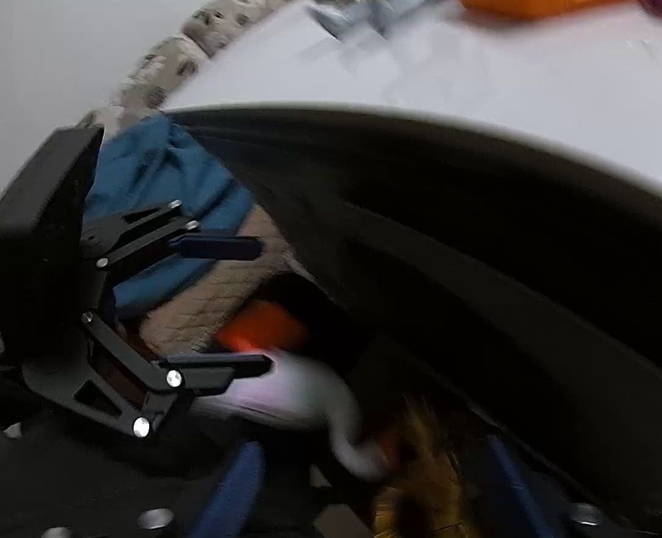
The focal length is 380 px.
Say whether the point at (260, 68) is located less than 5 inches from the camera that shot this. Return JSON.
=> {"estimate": false}
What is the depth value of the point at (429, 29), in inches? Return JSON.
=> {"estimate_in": 5.6}
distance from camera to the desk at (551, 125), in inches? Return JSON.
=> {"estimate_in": 2.9}
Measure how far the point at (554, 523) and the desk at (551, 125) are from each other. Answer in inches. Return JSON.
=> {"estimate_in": 3.8}
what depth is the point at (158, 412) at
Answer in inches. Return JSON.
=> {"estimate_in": 5.7}
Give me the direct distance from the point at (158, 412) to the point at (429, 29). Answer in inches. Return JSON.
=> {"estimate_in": 8.2}
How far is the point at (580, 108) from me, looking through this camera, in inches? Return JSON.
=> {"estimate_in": 2.9}
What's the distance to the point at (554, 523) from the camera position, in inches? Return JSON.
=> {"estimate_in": 2.5}
